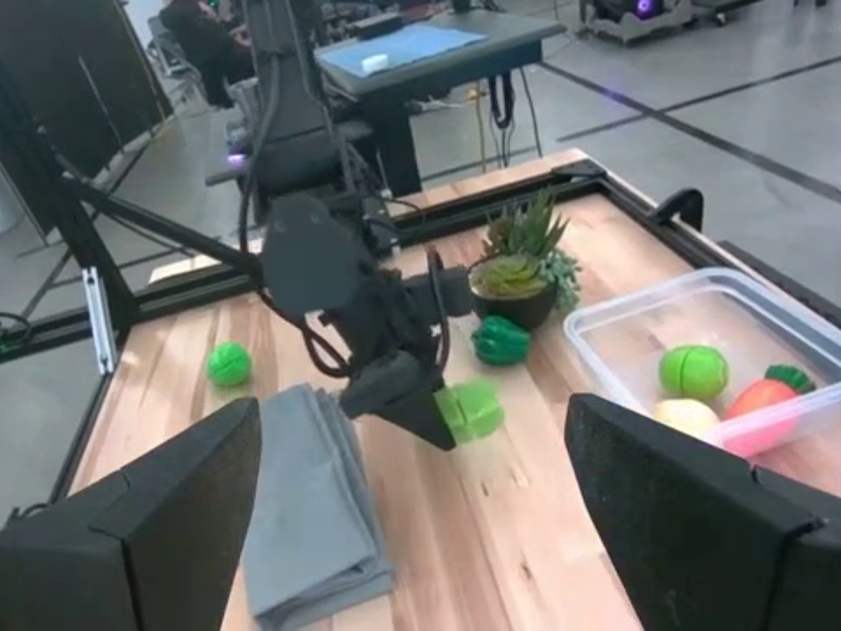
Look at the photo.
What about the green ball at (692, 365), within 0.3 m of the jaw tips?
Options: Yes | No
No
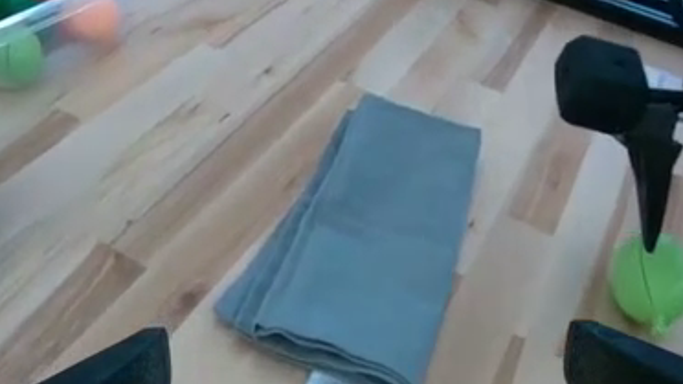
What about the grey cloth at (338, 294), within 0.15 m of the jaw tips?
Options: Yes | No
No
